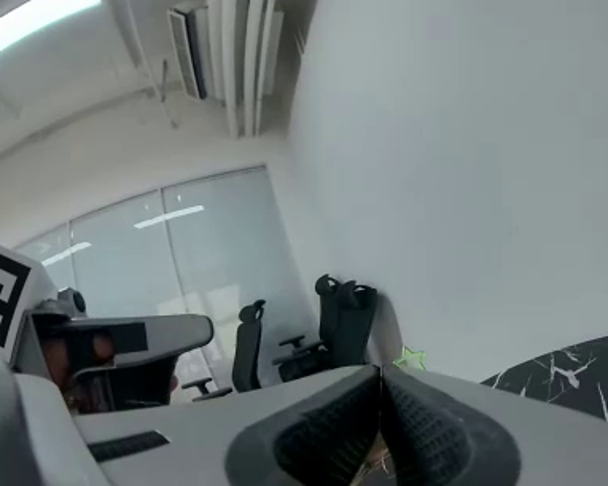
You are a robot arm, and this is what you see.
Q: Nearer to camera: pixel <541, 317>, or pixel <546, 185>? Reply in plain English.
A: Looks like pixel <546, 185>.
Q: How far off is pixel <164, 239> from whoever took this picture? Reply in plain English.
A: Close to 2.55 m.
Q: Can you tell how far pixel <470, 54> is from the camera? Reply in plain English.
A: It's 0.48 m away.
